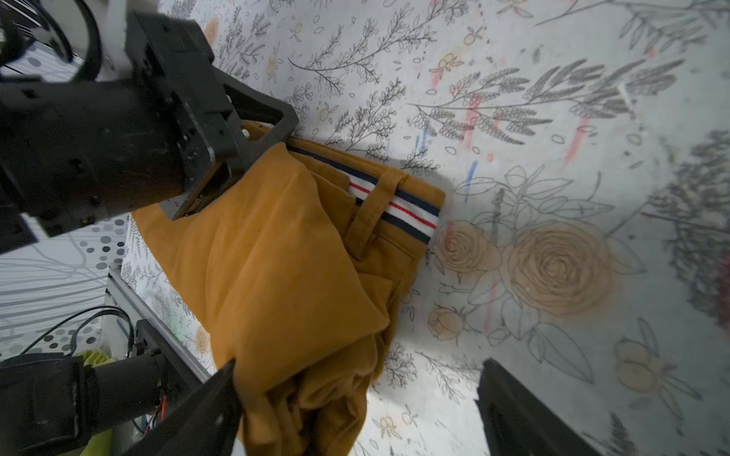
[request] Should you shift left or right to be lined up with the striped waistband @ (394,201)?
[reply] right
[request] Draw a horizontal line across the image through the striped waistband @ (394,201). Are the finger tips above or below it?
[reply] below
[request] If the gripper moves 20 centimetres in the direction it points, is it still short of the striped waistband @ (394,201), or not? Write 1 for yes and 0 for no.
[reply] 0
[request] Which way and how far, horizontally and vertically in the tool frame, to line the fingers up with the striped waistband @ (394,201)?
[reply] right by 1.8 centimetres, up by 3.5 centimetres
